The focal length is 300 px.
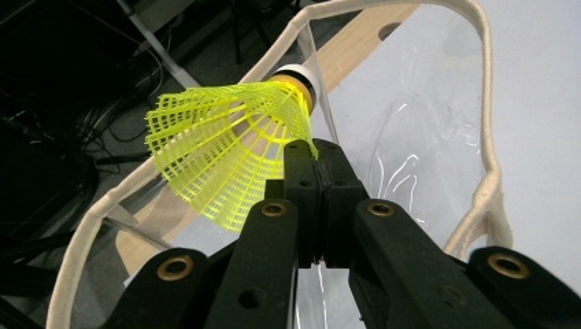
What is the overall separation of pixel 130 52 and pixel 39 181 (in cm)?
80.1

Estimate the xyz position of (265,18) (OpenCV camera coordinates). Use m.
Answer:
(-0.093, -0.532, 1.078)

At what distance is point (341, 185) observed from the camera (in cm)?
8.7

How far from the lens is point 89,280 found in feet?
4.029

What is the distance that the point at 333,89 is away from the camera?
0.436 m

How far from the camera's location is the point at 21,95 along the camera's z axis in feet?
4.492

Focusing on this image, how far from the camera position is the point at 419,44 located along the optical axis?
432 millimetres

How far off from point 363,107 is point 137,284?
388 mm

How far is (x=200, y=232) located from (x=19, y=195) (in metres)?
1.364

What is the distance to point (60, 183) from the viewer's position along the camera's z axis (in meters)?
1.354

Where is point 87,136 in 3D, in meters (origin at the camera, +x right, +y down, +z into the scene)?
(-1.113, -0.156, 1.611)

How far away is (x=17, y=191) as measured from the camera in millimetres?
1254

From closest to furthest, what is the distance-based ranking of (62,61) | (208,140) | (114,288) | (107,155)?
1. (208,140)
2. (114,288)
3. (62,61)
4. (107,155)

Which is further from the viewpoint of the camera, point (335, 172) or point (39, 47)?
point (39, 47)

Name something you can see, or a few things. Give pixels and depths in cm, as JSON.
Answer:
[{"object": "shuttlecock", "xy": [226, 147], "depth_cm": 16.8}]

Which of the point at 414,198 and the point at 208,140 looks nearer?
the point at 208,140

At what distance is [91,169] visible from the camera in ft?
4.701

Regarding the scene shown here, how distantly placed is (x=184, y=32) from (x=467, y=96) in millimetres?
1833
